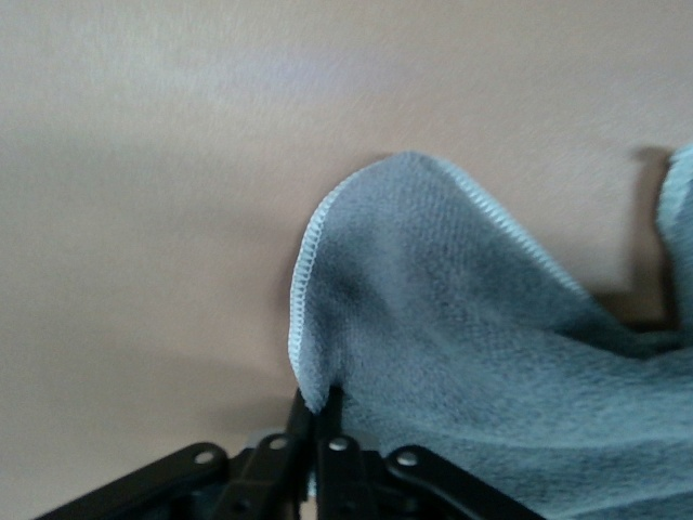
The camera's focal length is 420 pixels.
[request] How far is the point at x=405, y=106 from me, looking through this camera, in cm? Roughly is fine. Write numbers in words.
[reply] Fourteen centimetres.
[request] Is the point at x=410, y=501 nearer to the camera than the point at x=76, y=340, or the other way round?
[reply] The point at x=410, y=501.
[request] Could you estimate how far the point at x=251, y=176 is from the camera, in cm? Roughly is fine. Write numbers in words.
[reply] Fourteen centimetres.
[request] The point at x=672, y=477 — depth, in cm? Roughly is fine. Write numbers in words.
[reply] Fourteen centimetres.
